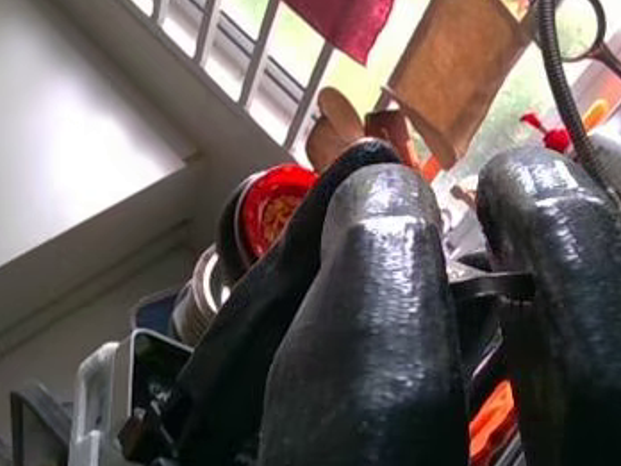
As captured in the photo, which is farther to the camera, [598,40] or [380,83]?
[380,83]

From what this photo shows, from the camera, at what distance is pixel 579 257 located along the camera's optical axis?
0.065 metres

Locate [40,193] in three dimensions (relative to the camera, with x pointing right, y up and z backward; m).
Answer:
(-0.400, 0.060, -1.084)

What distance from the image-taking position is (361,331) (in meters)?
0.062

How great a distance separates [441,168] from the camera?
2.736 feet

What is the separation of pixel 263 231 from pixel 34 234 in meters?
0.358

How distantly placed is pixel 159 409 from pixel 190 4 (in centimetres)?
105.5

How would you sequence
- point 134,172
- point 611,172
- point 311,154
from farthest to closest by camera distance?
point 134,172, point 311,154, point 611,172

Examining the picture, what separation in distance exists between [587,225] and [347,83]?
912 millimetres

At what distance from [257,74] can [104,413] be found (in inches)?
34.91

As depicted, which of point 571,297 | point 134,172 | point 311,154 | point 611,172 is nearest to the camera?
point 571,297

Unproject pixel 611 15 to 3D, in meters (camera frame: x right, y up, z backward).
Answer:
(0.284, 0.207, -0.626)

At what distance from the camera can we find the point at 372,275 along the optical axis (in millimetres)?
67

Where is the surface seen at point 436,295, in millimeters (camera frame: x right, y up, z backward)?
(12, -6, -67)

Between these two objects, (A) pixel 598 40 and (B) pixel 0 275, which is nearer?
(A) pixel 598 40

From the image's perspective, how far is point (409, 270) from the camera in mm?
68

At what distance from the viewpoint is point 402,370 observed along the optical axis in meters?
0.059

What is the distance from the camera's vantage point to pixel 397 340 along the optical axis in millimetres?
61

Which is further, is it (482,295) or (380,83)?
(380,83)

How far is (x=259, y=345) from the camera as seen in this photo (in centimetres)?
16.1

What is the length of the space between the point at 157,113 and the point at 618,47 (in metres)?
0.806

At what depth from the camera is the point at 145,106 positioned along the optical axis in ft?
4.008

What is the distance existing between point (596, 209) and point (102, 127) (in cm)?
117.4
